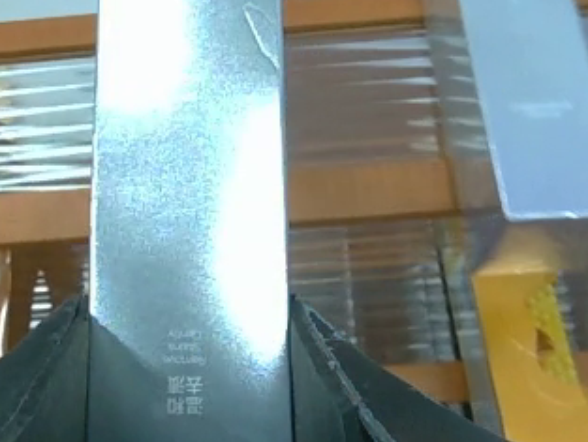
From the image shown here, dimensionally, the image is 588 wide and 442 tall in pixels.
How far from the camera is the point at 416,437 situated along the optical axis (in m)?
0.080

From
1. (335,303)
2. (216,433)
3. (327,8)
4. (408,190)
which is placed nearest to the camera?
(216,433)

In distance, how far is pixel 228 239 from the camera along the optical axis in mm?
138

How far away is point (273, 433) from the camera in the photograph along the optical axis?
0.129 meters

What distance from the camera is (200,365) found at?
0.131m

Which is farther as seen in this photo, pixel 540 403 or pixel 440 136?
pixel 540 403

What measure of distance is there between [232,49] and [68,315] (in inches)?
2.42

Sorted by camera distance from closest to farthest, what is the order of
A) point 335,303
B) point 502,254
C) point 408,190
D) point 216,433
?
point 216,433 < point 502,254 < point 408,190 < point 335,303

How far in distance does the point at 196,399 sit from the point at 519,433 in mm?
228

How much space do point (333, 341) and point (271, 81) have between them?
0.056m

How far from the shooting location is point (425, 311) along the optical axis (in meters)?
0.532

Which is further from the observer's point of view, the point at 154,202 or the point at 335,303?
the point at 335,303

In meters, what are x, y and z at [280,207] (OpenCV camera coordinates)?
(-0.003, -0.002, 0.139)

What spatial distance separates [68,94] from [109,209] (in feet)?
0.553

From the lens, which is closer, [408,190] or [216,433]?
[216,433]

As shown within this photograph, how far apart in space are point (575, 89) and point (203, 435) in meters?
0.169

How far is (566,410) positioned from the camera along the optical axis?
1.069 feet

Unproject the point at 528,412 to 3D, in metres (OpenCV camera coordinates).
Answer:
(0.098, 0.081, 0.325)

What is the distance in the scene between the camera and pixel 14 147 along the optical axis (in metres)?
0.278

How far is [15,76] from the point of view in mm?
290

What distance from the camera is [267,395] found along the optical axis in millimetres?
131

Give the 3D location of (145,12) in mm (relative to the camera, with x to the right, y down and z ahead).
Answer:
(-30, -43, 149)

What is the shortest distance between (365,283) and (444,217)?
0.268 metres
